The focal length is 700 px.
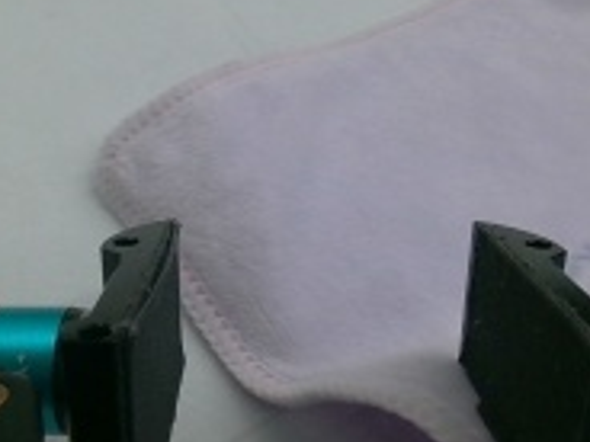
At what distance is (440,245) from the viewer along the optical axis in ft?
0.47

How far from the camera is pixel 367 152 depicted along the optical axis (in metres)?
0.16

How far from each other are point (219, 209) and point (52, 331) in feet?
0.18

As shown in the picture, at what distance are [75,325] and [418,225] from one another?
0.293ft

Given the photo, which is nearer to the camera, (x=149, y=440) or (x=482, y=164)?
(x=149, y=440)

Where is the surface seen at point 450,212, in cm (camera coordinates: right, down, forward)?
(3.4, -0.2, 15.4)

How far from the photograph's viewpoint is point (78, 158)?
0.14 meters

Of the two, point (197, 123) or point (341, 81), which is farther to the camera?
point (341, 81)

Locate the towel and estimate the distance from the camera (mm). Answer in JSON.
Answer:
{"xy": [476, 129], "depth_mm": 175}

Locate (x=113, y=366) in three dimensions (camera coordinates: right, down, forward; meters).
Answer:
(-0.018, 0.015, 0.069)

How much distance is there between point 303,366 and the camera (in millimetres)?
113

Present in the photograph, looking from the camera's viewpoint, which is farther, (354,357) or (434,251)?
(434,251)

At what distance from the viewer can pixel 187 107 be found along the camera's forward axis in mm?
148

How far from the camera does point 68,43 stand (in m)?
0.17

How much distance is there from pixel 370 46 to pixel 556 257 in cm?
10.3

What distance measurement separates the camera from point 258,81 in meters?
0.16

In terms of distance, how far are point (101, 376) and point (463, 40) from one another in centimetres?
15.3

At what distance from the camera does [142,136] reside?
145mm
